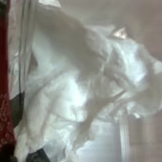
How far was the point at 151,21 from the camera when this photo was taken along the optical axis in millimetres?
284

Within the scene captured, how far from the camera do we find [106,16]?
0.910 ft

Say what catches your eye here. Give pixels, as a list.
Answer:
- crumpled white napkin (98, 87)

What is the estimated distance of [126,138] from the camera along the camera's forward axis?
0.903 feet

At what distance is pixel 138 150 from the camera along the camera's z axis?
28.0 centimetres

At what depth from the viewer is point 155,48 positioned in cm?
28.3
